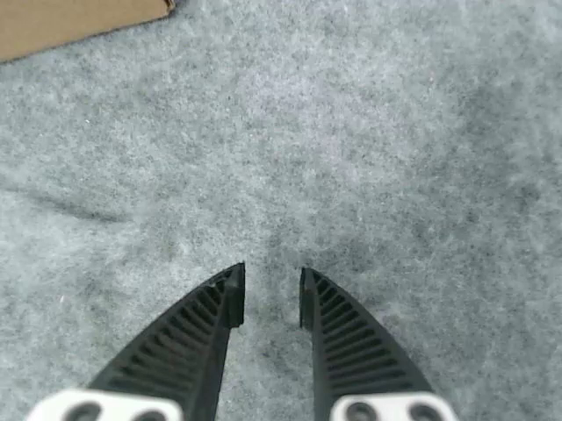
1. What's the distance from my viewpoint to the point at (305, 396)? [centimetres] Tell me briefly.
Along the camera's viewing axis, the point at (305, 396) is 14.8 centimetres out.
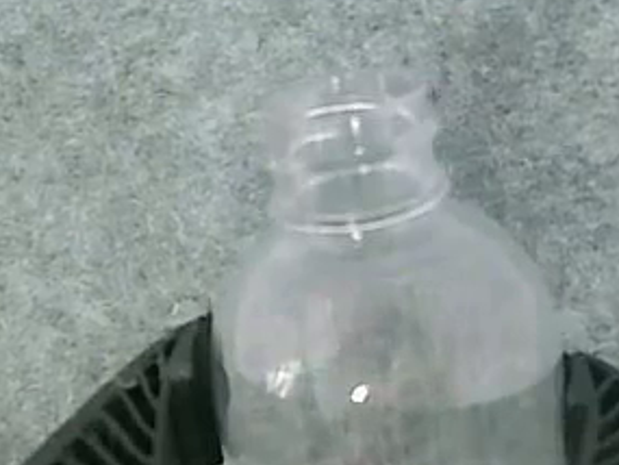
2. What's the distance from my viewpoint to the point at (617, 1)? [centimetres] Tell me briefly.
Along the camera's viewing axis, the point at (617, 1) is 23.8 centimetres out.
